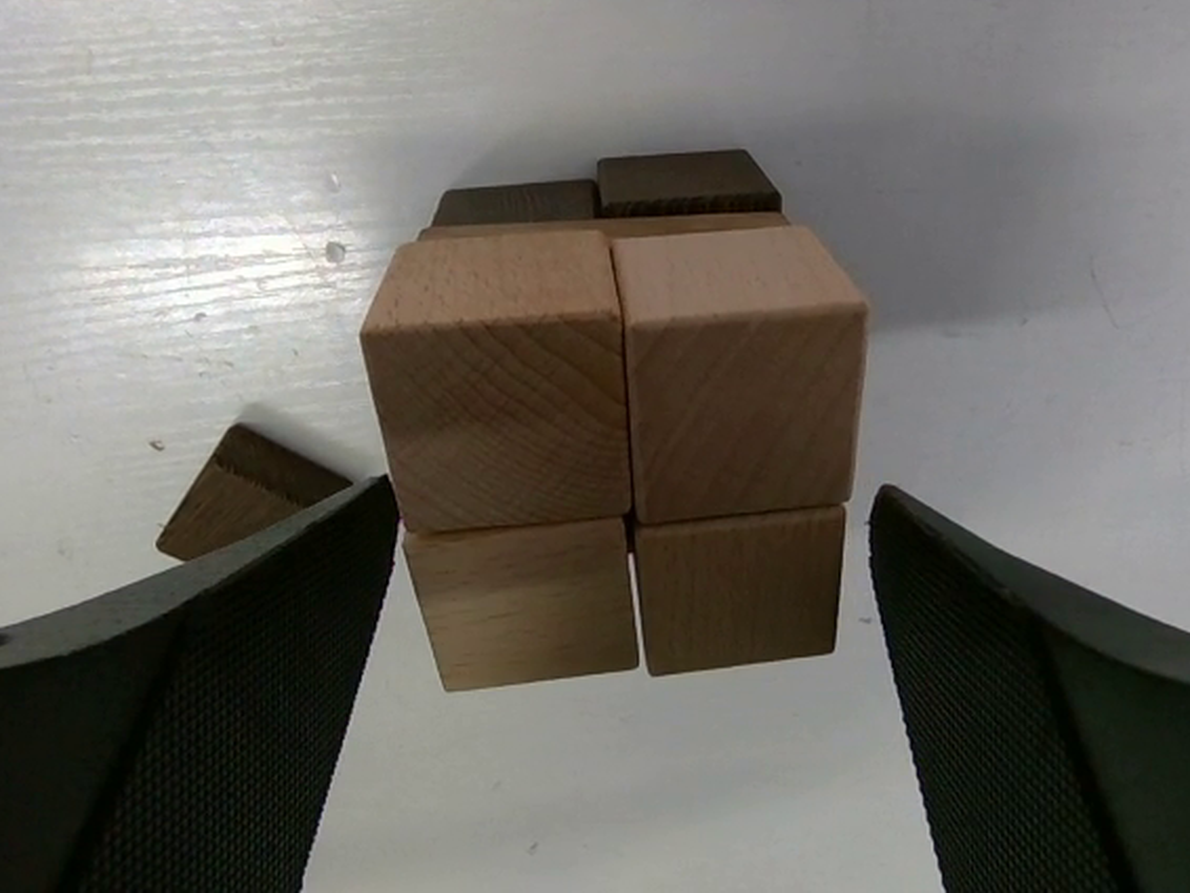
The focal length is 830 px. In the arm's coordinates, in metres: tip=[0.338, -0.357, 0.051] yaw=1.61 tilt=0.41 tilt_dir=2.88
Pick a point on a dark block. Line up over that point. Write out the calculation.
Dark block: at (713, 179)
Where the gripper would land: (628, 491)
Offset right in the picture ≈ 0.016 m
Offset up in the picture ≈ 0.052 m
Picture right, in the arm's axes = (cos(yaw), sin(yaw)) = (cos(1.61), sin(1.61)) = (-0.039, 0.999)
Picture up, in the arm's axes = (-sin(yaw), cos(yaw)) = (-0.999, -0.039)
Move = offset right · picture right + offset up · picture up = 0.016 · (-0.039, 0.999) + 0.052 · (-0.999, -0.039) = (-0.053, 0.014) m
New position = tip + move = (0.338, -0.357) + (-0.053, 0.014) = (0.285, -0.343) m
Length of the move = √((-0.053)² + 0.014²) = 0.055 m
Already lined up (within 0.02 m)? 0.055 ≥ 0.02, so no
